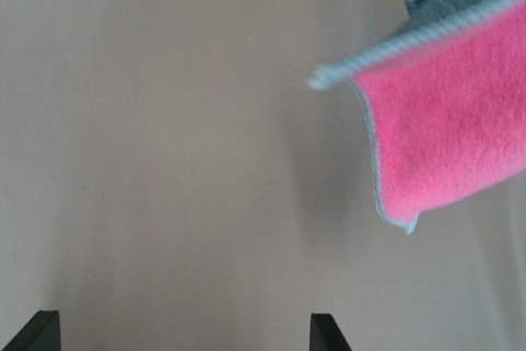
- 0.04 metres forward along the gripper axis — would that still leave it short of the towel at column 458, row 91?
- yes
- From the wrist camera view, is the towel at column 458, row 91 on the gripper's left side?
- no
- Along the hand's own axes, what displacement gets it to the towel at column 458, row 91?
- right by 0.144 metres, up by 0.095 metres, forward by 0.075 metres
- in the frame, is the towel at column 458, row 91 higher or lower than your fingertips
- higher
